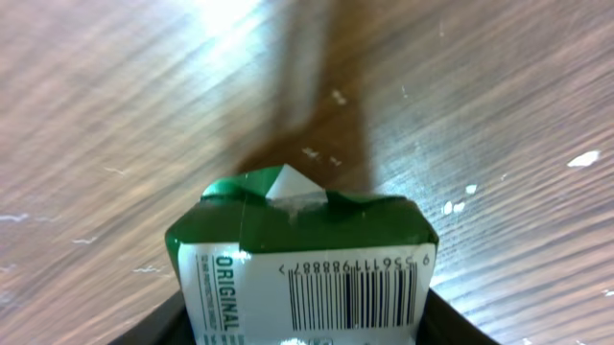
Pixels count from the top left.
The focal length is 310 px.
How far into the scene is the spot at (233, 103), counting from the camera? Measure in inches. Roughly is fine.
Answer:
Around 4 in.
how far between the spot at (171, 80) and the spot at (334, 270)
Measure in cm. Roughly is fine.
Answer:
They're about 7 cm apart.
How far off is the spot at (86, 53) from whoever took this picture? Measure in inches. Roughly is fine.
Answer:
Estimated at 3 in.
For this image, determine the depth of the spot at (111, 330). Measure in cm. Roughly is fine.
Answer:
That's 15 cm.
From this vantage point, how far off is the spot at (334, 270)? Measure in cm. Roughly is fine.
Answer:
Depth: 6 cm.
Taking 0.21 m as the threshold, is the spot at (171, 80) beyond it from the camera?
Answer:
no
